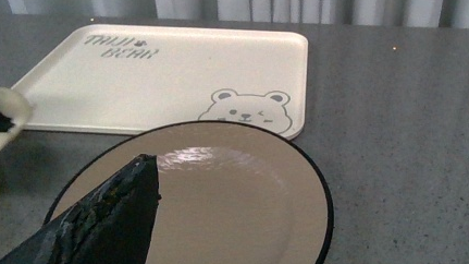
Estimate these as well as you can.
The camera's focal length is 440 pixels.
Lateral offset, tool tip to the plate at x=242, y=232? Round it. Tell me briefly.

Looks like 0.05 m to the left.

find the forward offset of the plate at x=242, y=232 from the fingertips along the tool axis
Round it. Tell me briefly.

Roughly 0.17 m.

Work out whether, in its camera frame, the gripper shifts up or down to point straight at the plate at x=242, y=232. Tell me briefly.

Down in the wrist-cam view.

